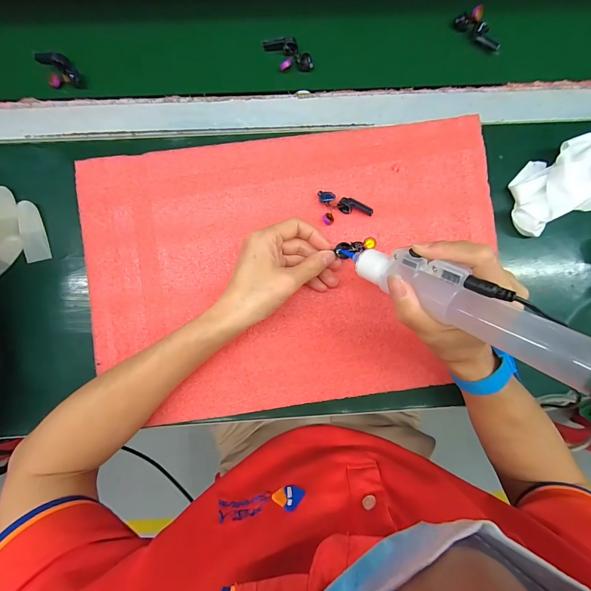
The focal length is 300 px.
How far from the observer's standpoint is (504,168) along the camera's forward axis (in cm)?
32.2

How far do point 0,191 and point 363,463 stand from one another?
44.4cm

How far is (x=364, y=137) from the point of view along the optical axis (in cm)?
30.7

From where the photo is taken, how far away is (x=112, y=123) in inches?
12.10

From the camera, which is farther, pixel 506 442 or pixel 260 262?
pixel 506 442

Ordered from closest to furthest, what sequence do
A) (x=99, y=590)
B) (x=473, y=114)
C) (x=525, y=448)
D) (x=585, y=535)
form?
(x=99, y=590)
(x=585, y=535)
(x=525, y=448)
(x=473, y=114)

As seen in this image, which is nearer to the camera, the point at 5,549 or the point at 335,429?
the point at 5,549

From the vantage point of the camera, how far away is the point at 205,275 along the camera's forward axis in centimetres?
30.1

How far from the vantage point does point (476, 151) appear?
30.9 centimetres

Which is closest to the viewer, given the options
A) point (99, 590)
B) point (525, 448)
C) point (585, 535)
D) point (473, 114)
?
point (99, 590)

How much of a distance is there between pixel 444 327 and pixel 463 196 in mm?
181

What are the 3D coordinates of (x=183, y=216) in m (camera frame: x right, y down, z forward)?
(-0.112, -0.078, 0.301)

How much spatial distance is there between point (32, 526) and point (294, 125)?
0.396 metres

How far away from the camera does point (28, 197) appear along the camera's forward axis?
30.2 cm

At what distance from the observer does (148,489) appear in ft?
2.123

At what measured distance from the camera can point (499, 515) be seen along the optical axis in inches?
9.38

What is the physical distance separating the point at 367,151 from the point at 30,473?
40.8 centimetres

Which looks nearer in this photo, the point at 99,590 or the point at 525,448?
the point at 99,590

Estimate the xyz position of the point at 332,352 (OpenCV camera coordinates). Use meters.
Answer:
(0.037, 0.058, 0.303)

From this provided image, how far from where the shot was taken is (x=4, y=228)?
0.296 m

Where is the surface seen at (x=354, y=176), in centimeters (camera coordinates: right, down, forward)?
(5.9, -11.9, 30.6)

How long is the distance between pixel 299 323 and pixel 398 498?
0.560ft

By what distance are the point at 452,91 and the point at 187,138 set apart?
284 millimetres
